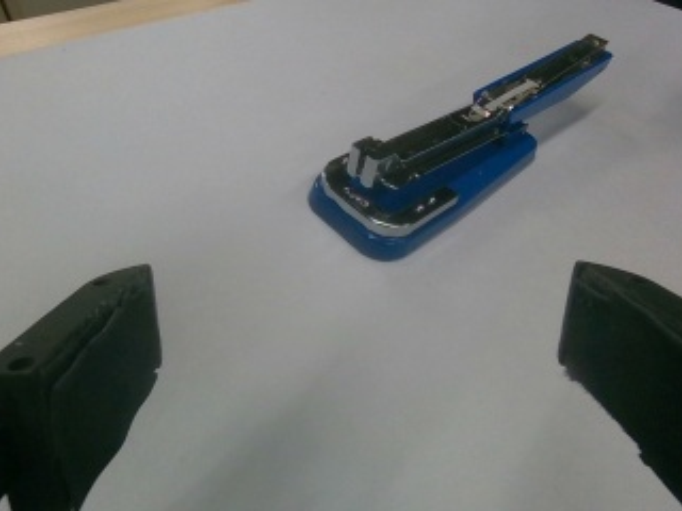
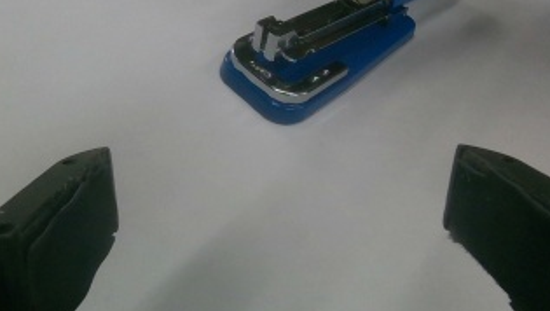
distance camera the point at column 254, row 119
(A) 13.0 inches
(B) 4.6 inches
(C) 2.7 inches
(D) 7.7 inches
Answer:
D
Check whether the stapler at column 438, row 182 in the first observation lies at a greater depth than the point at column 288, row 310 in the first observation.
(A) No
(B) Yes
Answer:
B
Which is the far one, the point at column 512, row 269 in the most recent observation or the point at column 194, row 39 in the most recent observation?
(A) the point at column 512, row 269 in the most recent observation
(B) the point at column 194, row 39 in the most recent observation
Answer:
B
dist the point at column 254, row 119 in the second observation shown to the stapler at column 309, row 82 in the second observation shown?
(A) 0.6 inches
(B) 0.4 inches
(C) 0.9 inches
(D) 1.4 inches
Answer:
D
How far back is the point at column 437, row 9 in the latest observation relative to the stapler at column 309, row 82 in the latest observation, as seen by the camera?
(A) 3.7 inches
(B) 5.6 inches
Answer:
A
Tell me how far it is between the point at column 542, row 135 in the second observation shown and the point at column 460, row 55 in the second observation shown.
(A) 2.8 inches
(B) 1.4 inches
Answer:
A
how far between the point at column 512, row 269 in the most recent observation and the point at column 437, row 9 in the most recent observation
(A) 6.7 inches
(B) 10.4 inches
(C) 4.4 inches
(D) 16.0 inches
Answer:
B
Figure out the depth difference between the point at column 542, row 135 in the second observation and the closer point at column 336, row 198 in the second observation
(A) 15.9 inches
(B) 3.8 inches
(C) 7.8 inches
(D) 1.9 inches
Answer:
D
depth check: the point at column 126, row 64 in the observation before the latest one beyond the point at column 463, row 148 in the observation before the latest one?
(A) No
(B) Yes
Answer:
B
